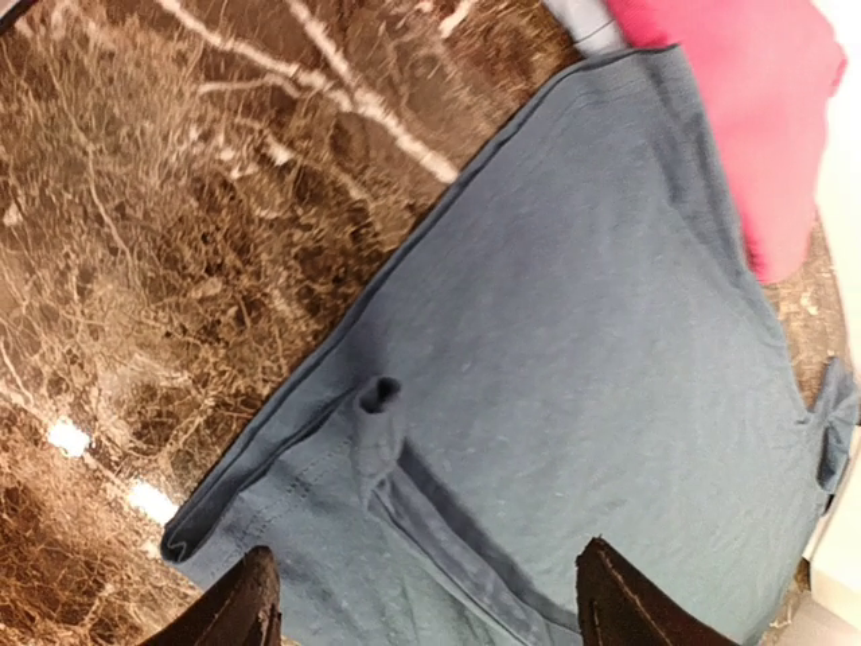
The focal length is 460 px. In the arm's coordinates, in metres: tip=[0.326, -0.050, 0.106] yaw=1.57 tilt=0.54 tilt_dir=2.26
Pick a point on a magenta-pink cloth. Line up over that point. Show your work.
Magenta-pink cloth: at (767, 59)
Where the gripper would land: (334, 451)
Gap right in the picture ~ 0.203 m
Gap up in the picture ~ 0.181 m
Picture right, in the arm's axes = (cos(yaw), sin(yaw)) = (cos(1.57), sin(1.57)) = (0.001, 1.000)
Picture up, in the arm's axes = (-sin(yaw), cos(yaw)) = (-1.000, 0.001)
Move = gap right * picture right + gap up * picture up = 0.203 * (0.001, 1.000) + 0.181 * (-1.000, 0.001) = (-0.181, 0.203) m
New position = tip + move = (0.326, -0.050) + (-0.181, 0.203) = (0.145, 0.153) m
Distance to move = sqrt((-0.181)**2 + 0.203**2) = 0.272 m
Lined up before moving (within 0.02 m)? 0.272 >= 0.02, so no
